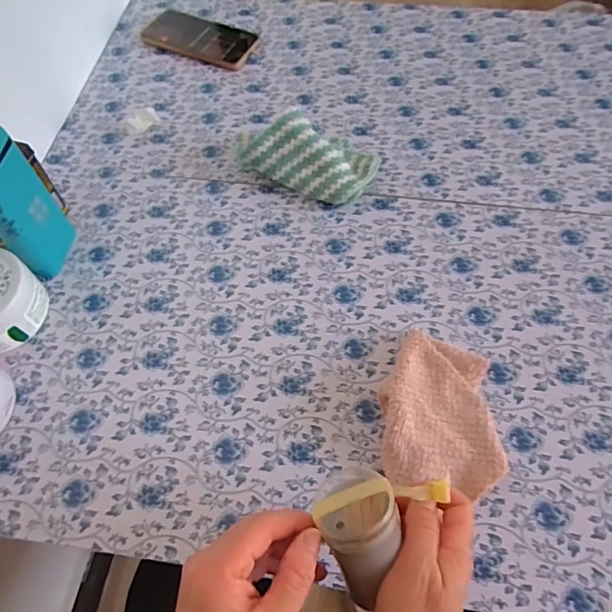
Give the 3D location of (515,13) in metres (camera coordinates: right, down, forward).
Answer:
(0.323, -0.451, 0.717)

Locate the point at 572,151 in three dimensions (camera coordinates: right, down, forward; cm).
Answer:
(32.6, -18.9, 56.9)

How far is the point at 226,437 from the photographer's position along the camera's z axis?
407 millimetres

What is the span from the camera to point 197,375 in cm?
43.5

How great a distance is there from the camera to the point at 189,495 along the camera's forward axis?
15.16 inches

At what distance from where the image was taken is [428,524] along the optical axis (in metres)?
0.281

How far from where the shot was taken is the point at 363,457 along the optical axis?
0.398 m

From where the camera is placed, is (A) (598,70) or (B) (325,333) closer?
(B) (325,333)

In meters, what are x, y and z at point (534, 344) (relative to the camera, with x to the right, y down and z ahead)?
(0.220, 0.037, 0.447)

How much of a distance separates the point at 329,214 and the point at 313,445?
25.7 centimetres

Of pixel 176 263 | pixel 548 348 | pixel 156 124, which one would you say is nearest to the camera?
pixel 548 348

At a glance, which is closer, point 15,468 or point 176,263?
point 15,468

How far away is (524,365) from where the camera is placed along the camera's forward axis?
1.433ft

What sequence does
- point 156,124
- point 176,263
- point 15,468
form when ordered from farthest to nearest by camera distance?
1. point 156,124
2. point 176,263
3. point 15,468

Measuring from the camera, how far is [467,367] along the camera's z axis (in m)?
0.420

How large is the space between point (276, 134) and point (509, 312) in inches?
12.13

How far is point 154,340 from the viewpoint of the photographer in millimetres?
452

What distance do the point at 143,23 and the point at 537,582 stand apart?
846mm

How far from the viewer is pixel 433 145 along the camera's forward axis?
57.9cm

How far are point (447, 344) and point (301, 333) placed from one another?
0.460ft

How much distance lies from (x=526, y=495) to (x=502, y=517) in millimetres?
28

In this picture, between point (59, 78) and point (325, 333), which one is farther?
point (59, 78)

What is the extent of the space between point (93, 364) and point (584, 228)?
535 mm
